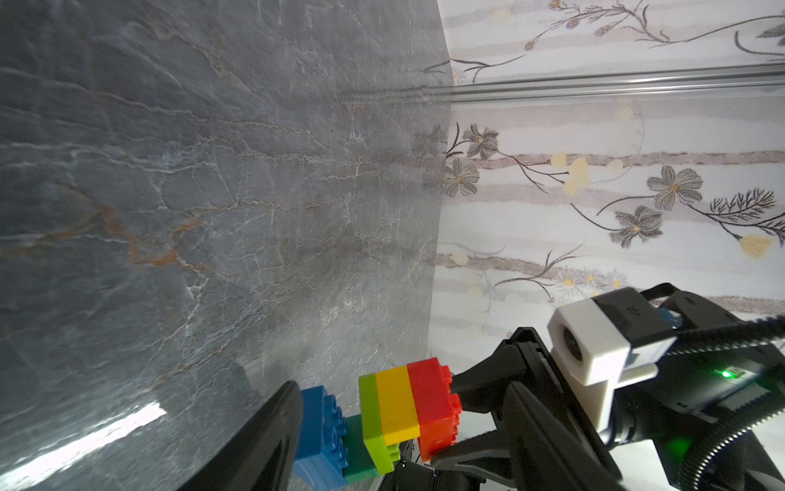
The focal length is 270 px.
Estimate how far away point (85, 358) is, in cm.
9.5
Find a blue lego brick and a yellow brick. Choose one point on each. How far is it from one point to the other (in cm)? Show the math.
Blue lego brick: at (323, 459), depth ≈ 13.9 cm
Yellow brick: at (396, 399), depth ≈ 15.2 cm
Difference across the image ≈ 4.3 cm
Depth difference = 15.2 − 13.9 = 1.3 cm
Total distance = √(difference across the image² + depth difference²) = √(4.3² + 1.3²) = 4.5 cm
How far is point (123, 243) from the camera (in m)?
0.103
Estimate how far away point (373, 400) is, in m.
0.151
